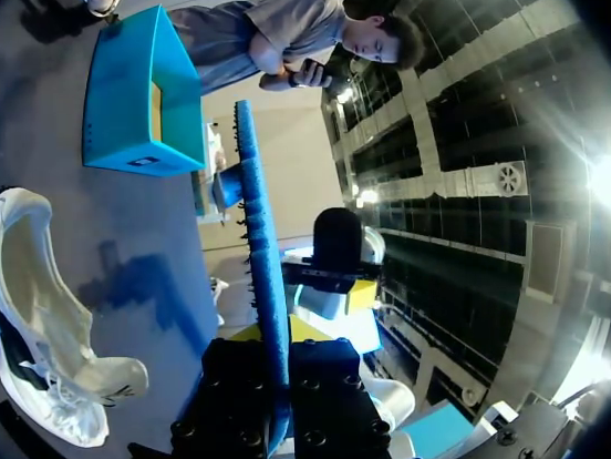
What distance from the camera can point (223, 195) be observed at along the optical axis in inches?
69.51

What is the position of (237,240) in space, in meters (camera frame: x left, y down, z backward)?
(0.684, 0.108, -2.292)

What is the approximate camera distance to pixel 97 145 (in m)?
0.236

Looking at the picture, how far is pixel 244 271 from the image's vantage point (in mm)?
2234

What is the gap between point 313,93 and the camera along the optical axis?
7.766ft

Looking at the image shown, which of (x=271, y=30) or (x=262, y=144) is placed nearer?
(x=271, y=30)

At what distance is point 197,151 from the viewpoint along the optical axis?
0.596 metres

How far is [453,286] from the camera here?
3.725 m

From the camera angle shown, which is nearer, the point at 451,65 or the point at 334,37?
the point at 334,37

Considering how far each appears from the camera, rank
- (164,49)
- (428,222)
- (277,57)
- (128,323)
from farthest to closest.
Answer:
1. (428,222)
2. (277,57)
3. (164,49)
4. (128,323)

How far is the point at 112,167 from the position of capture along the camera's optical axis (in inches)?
12.35

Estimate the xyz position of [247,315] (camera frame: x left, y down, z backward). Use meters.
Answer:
(0.563, 0.855, -2.164)

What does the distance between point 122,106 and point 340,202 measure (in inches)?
94.08

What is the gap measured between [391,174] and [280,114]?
3.257 metres

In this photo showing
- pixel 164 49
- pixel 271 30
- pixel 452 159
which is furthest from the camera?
pixel 452 159

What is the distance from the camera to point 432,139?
3.486 metres

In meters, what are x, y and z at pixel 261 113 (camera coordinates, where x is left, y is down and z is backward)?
(0.480, -1.327, -2.420)

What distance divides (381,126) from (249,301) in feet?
14.410

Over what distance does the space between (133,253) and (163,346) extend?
23.3cm

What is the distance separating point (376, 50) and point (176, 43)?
0.612m

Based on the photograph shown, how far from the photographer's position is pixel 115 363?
0.125m

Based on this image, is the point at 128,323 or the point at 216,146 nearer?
the point at 128,323

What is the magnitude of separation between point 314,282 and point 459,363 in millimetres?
5182
